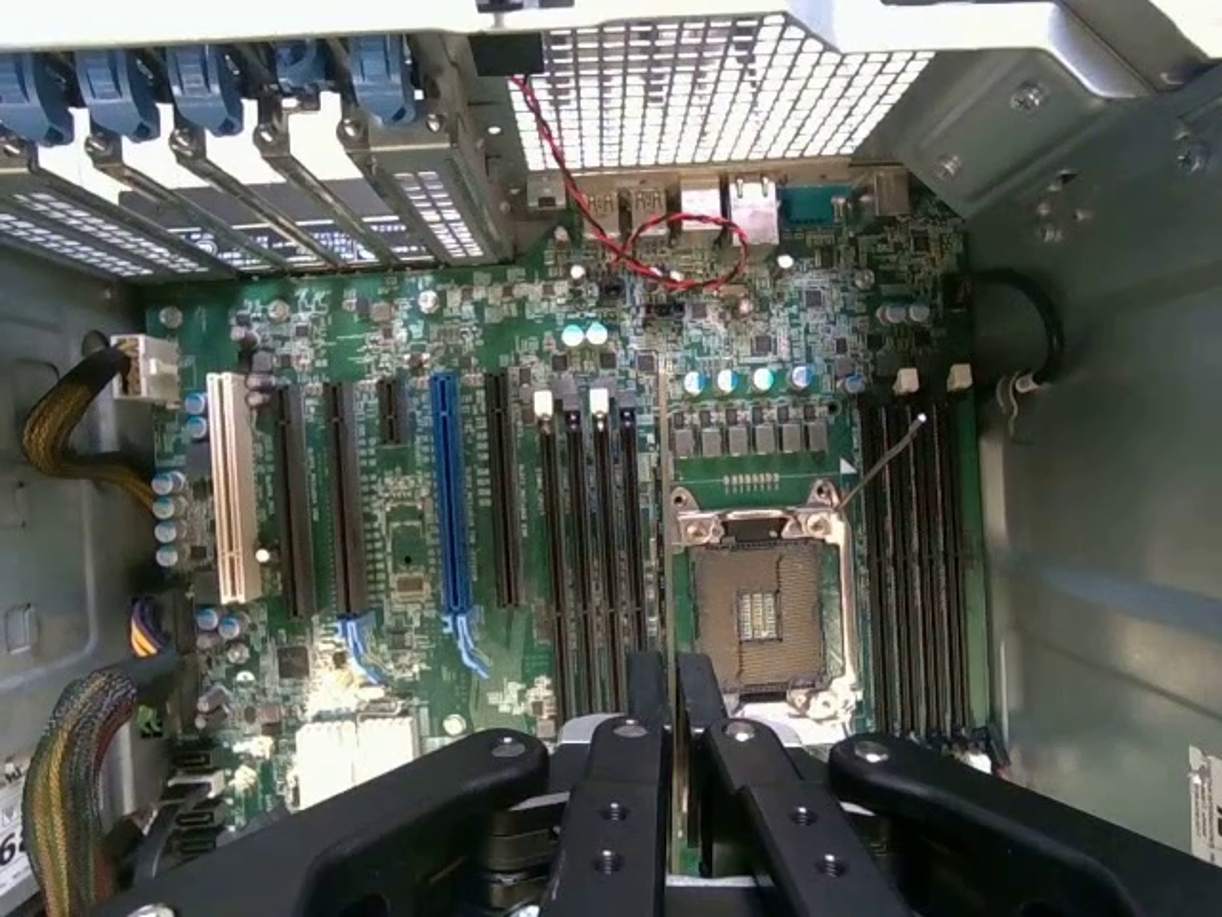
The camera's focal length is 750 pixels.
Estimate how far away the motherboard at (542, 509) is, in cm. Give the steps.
Real size: about 32.5 cm
Edges: (164, 567), (974, 445)
Apparent size = sqrt((974 - 164)^2 + (567 - 445)^2) = 819 px
Depth = focal length * real size / apparent size = 750 * 32.5 / 819 = 29.8 cm
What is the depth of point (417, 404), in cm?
29.7
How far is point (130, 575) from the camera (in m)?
0.286
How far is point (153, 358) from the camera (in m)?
0.275
